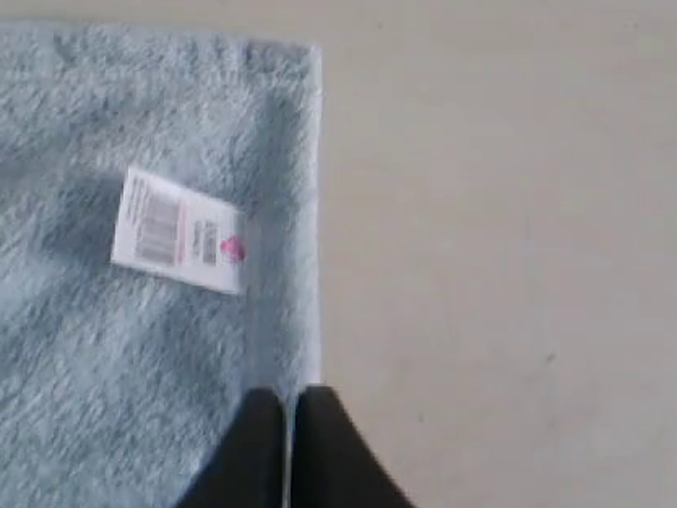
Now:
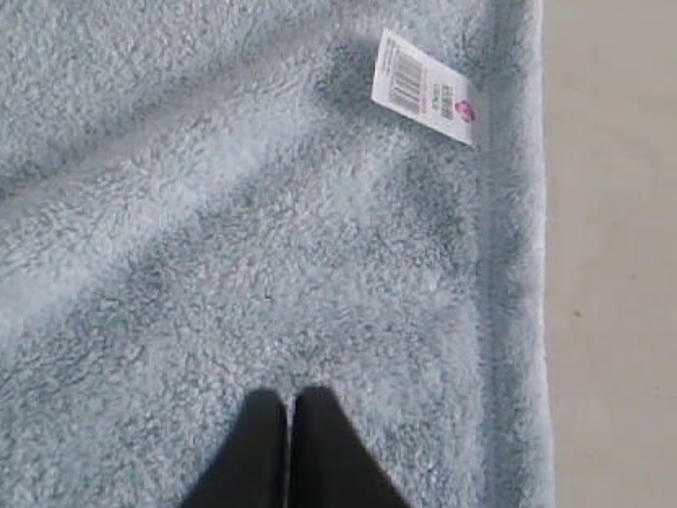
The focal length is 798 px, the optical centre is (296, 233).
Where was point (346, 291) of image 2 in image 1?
[88, 489]
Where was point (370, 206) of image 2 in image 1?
[121, 376]
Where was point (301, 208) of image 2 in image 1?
[31, 392]
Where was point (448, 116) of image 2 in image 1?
[211, 260]
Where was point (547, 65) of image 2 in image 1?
[323, 180]
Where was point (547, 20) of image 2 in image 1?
[323, 126]
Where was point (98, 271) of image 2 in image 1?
out of view
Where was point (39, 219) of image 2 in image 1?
out of view
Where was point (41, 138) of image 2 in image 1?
out of view
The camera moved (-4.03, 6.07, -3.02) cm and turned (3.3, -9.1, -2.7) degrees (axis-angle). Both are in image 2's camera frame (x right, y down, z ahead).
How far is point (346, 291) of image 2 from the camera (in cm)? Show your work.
Same point in image 1: (88, 489)
Lens distortion: small
Without the rotation = (88, 489) rotated by (-3.3, 9.1, 2.7) degrees = (204, 525)
Disparity in y = 525 - 291 = 234 px
Pixels from centre = 525 - 233 = 292 px
Depth = (focal length × move down - pixels from centre × move ahead) / disparity = (798 × 6.07 - 292 × (-3.02)) / 234 = (4843.86 - (-881.84)) / 234 = 5725.7 / 234 = 24.5 cm
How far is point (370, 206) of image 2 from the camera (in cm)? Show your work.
Same point in image 1: (121, 376)
Lens distortion: small
Without the rotation = (121, 376) rotated by (-3.3, 9.1, 2.7) degrees = (242, 415)
Disparity in y = 415 - 206 = 209 px
Pixels from centre = 415 - 233 = 182 px
Depth = (focal length × move down - pixels from centre × move ahead) / disparity = (798 × 6.07 - 182 × (-3.02)) / 209 = (4843.86 - (-549.64)) / 209 = 5393.5 / 209 = 25.8 cm
